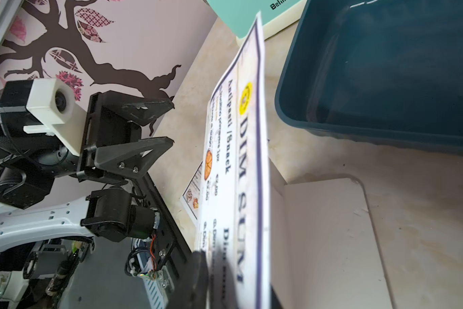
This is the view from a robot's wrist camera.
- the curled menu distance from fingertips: 2.6 cm
